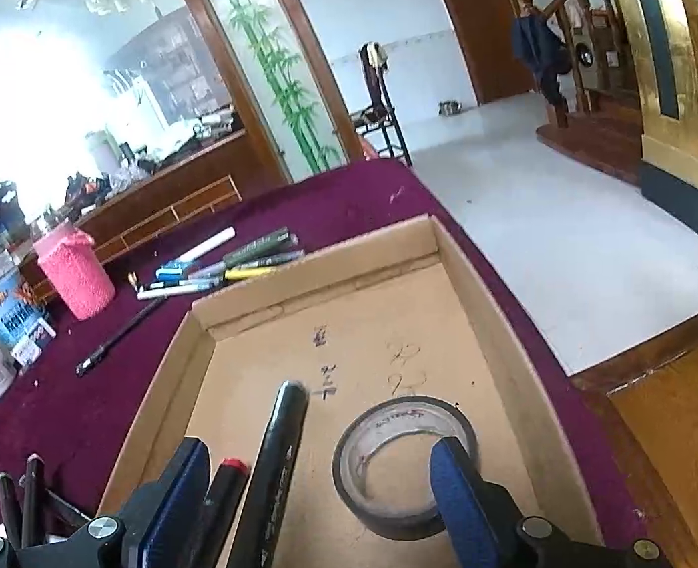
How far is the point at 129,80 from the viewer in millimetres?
1121

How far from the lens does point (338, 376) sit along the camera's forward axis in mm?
231

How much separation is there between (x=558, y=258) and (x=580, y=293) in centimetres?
24.8

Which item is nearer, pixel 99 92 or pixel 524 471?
pixel 524 471

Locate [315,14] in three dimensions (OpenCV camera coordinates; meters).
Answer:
(-0.281, -2.875, 3.658)

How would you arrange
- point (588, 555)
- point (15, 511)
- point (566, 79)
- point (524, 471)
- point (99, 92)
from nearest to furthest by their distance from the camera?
point (588, 555) → point (524, 471) → point (15, 511) → point (99, 92) → point (566, 79)

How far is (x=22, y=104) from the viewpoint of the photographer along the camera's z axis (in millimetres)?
1103

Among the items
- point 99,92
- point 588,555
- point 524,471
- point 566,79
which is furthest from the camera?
point 566,79

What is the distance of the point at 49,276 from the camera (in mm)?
474

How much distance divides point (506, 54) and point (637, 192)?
319.4cm

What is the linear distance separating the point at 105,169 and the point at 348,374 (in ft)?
4.472

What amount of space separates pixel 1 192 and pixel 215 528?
154.5 centimetres

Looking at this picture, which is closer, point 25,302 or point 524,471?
point 524,471

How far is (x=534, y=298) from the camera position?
1.378m

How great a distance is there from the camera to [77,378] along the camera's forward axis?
37.2 centimetres

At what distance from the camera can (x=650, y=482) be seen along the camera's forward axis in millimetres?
314

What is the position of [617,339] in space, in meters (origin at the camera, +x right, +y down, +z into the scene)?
(0.848, 0.142, 1.081)

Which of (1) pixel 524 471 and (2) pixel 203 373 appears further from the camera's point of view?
(2) pixel 203 373

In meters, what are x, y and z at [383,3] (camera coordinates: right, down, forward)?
(0.436, -3.074, 3.696)

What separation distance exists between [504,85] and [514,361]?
16.648ft

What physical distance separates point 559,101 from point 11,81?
3.274 meters

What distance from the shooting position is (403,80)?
4129 millimetres

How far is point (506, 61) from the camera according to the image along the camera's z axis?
4.097 m
